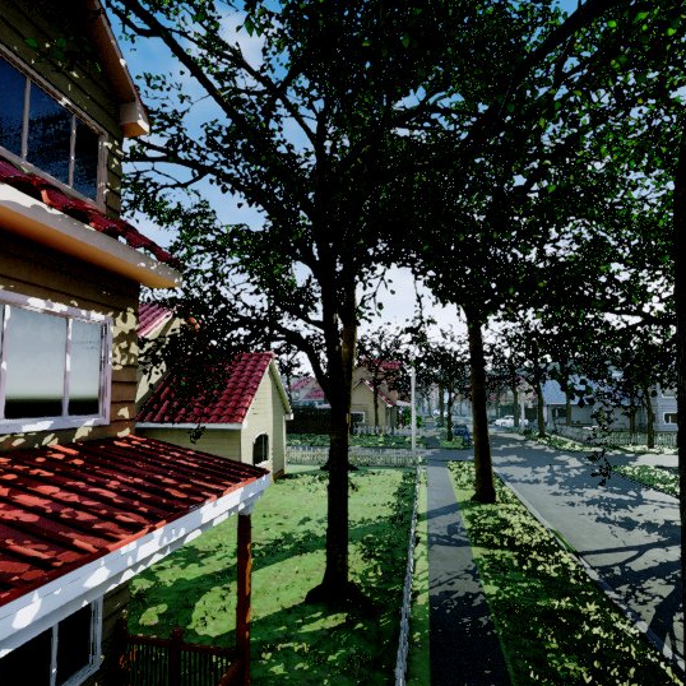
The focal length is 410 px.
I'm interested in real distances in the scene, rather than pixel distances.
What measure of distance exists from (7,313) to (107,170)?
244cm

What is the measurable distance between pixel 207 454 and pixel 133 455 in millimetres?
988

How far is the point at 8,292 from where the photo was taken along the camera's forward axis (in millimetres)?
3978

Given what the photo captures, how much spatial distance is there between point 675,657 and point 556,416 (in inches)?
2264

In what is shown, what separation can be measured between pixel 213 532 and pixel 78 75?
12.4 m

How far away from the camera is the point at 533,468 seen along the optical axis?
85.7 ft

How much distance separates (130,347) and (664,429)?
56.4 meters

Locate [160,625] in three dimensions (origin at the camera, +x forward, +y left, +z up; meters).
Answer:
(7.57, 3.58, -5.53)

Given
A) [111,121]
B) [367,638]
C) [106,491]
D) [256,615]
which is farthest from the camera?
[256,615]

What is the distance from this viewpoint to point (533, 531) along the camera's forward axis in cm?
1380

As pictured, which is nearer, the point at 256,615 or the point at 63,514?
the point at 63,514

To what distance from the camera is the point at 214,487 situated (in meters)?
4.04

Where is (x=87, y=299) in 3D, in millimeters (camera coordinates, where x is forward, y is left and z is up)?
(4937, 3138, 524)

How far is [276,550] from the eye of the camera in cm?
1138

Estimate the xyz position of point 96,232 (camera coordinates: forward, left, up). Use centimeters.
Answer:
(452, 275, 121)

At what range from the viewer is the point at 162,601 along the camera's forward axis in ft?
27.9

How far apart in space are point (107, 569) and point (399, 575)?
9148mm

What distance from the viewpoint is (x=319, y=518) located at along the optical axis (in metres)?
14.5

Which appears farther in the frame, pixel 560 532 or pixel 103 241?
pixel 560 532

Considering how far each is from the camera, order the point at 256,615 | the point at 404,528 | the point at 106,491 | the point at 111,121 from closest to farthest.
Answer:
the point at 106,491 < the point at 111,121 < the point at 256,615 < the point at 404,528

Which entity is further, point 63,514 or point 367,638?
point 367,638

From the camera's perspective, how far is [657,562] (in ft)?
37.2

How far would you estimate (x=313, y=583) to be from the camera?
370 inches
